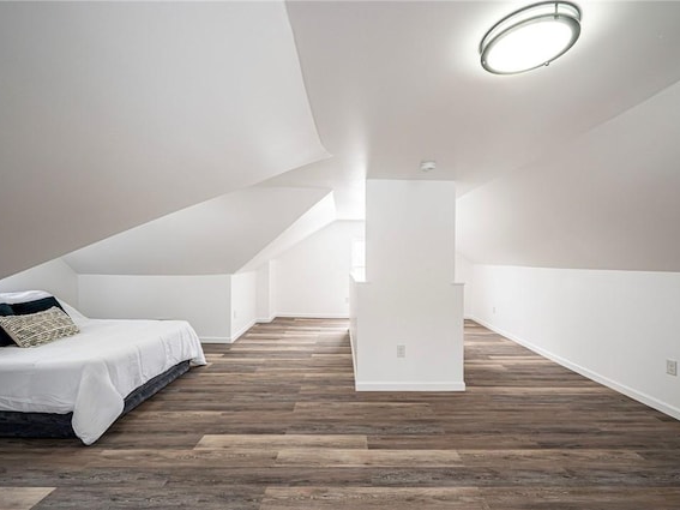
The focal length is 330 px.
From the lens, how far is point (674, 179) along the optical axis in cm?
200

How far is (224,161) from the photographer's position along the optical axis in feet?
6.50

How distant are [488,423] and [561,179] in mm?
2060

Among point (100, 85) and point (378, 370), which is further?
point (378, 370)

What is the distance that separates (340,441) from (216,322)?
3.30 m

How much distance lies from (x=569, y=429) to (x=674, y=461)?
1.88 feet

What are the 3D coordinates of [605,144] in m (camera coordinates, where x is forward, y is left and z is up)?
(2.11, -1.70, 0.71)

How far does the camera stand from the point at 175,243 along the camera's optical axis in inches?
165

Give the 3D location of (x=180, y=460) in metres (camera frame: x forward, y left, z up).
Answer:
(2.15, 1.05, -1.34)

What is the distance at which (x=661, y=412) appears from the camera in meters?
2.79

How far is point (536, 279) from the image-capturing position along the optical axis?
4514 millimetres

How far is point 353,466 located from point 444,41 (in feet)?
7.62

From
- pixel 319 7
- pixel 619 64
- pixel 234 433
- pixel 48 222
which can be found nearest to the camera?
pixel 319 7

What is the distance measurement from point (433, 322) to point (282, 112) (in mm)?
2510

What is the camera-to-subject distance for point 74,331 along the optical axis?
3217mm

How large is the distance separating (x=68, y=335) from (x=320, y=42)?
3536 mm

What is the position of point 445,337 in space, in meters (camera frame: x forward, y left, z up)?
(3.36, -1.08, -0.84)

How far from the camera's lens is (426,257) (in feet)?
11.1

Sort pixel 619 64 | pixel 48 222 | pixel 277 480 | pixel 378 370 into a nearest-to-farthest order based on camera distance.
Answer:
pixel 619 64, pixel 48 222, pixel 277 480, pixel 378 370

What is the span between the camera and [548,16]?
1.04 m

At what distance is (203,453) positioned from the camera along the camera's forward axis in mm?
2227

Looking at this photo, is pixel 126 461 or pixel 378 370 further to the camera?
pixel 378 370

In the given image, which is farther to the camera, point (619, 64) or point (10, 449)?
point (10, 449)
